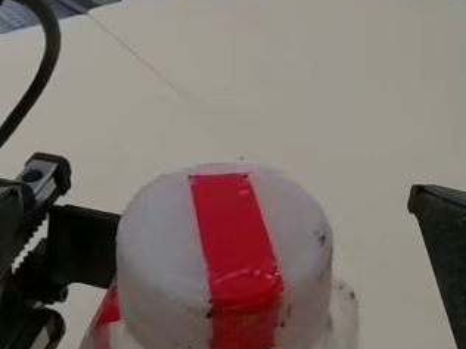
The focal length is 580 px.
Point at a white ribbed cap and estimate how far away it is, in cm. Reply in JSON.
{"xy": [221, 245], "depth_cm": 8.9}
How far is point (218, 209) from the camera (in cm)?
9.4
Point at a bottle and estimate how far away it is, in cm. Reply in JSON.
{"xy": [226, 327], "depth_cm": 8.4}
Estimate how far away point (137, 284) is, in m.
0.086
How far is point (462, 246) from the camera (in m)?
0.087
